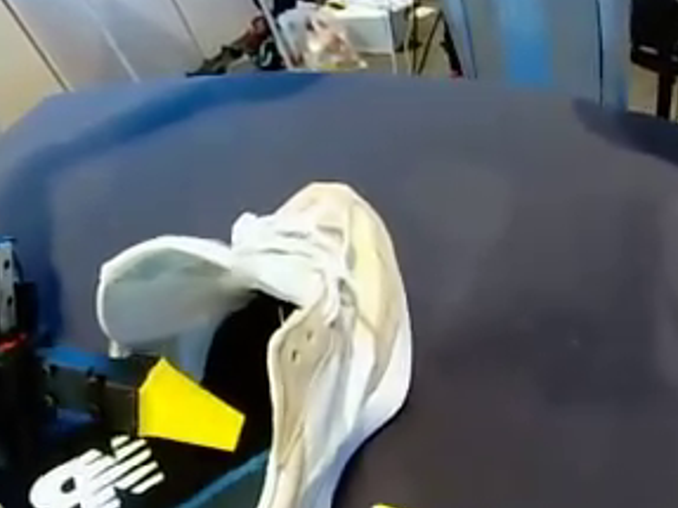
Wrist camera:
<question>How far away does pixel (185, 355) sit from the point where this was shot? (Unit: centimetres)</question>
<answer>20.5 centimeters</answer>
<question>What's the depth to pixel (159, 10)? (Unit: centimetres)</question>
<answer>223.3 centimeters</answer>
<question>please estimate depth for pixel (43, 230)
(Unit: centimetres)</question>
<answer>50.2 centimeters</answer>
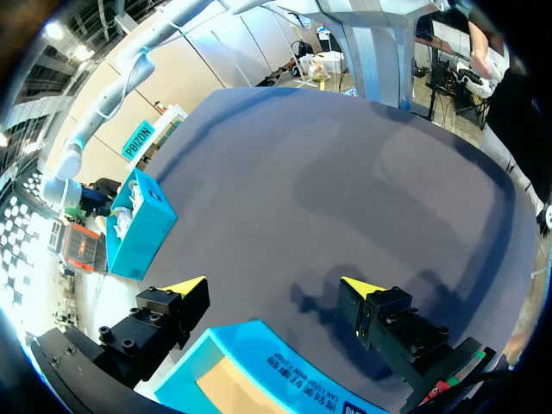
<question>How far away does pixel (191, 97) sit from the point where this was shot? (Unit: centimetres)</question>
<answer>173.5 centimeters</answer>
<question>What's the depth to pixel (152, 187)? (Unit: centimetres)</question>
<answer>58.2 centimeters</answer>
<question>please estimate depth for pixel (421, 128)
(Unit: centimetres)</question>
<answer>32.4 centimeters</answer>
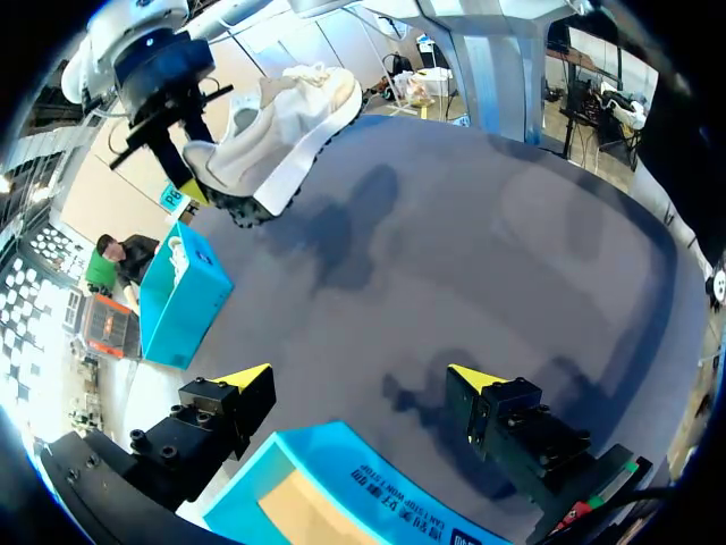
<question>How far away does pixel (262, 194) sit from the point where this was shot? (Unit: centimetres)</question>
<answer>20.8 centimeters</answer>
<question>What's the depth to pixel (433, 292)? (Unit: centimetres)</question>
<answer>34.1 centimeters</answer>
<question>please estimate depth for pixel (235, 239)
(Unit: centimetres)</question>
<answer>62.6 centimeters</answer>
